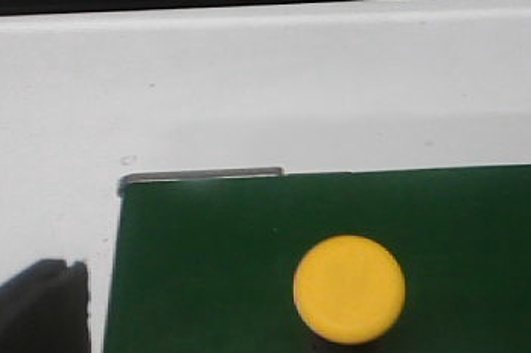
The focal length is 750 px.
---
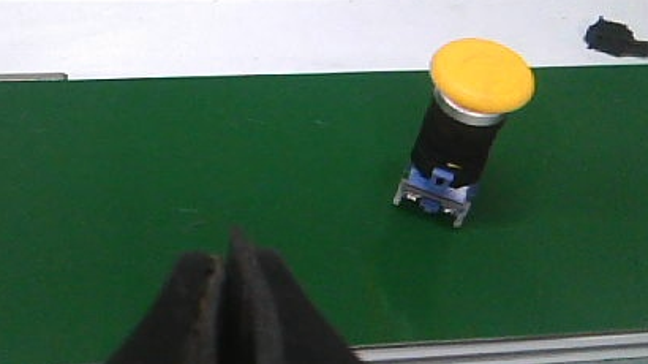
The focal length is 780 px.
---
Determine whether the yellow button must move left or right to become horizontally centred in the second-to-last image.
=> left
